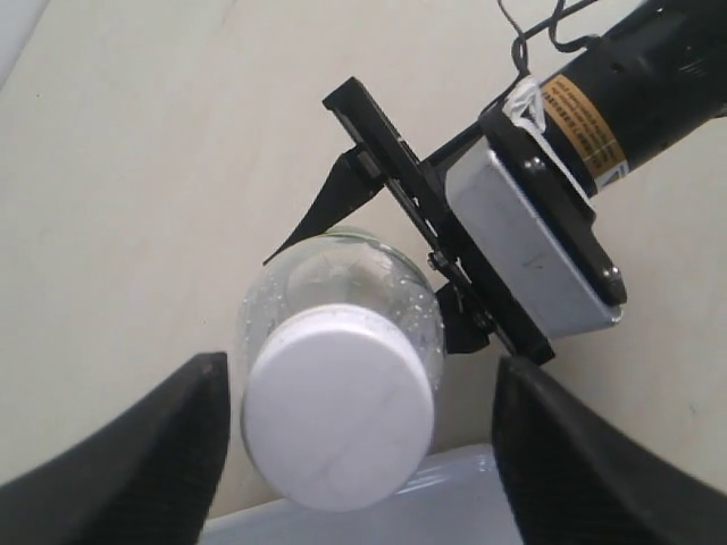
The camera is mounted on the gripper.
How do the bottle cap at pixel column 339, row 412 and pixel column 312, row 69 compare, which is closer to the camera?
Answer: The bottle cap at pixel column 339, row 412
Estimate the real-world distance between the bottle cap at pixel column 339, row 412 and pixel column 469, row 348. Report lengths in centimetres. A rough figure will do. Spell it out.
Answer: Seventeen centimetres
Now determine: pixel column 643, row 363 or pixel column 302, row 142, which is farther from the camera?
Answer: Pixel column 302, row 142
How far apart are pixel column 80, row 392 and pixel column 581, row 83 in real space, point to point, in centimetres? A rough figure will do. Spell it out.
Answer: Thirty-two centimetres
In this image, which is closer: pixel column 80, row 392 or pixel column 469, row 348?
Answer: Pixel column 469, row 348
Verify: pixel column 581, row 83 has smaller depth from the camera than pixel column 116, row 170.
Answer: Yep
